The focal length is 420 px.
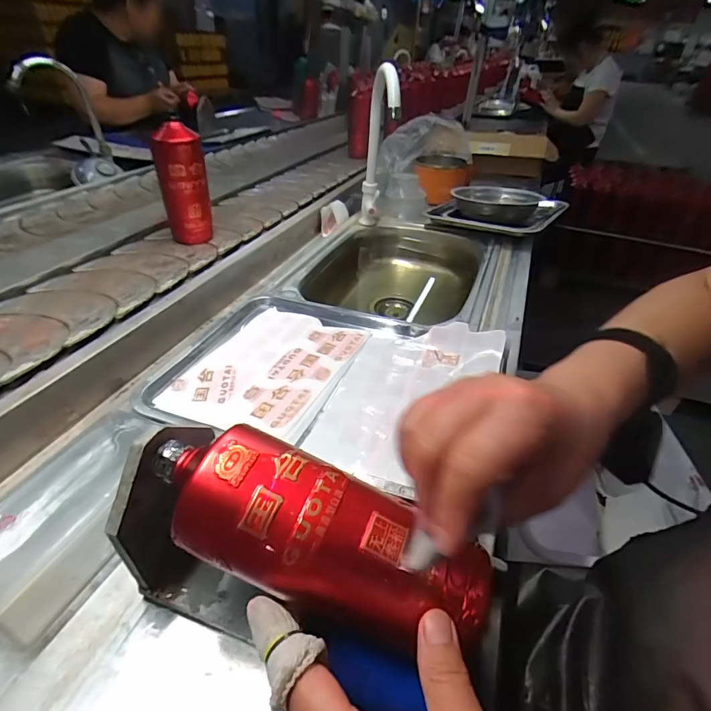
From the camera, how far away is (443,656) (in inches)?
7.75

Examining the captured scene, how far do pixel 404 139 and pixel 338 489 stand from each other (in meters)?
1.116

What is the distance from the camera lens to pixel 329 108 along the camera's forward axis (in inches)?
81.29

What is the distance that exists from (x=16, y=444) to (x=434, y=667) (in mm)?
463

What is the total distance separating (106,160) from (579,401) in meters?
1.296

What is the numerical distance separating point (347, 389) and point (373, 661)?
29.8cm

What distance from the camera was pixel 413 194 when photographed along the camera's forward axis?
99.8 centimetres

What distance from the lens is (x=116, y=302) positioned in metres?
0.596

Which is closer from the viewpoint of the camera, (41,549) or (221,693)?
(221,693)

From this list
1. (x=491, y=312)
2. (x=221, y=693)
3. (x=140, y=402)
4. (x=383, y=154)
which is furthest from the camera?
(x=383, y=154)

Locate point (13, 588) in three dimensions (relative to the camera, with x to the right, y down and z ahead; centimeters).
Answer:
(-23.0, 15.7, 28.2)

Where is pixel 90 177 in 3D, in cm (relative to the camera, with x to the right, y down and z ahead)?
(-66.3, -44.7, 105.0)

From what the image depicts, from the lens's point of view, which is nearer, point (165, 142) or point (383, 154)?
point (165, 142)

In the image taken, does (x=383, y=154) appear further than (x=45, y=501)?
Yes

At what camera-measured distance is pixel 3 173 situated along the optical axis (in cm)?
117.2

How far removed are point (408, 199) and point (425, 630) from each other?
944 millimetres

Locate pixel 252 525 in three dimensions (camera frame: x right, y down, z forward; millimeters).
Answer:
(-56, 93, 229)

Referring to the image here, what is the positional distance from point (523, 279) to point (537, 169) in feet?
2.607

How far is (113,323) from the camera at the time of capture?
0.565 meters

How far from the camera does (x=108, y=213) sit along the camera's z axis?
908 millimetres

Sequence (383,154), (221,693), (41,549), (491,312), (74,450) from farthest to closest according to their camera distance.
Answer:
(383,154)
(491,312)
(74,450)
(41,549)
(221,693)

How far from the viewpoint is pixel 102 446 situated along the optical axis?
1.228 ft

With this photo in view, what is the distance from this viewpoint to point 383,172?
106.5cm
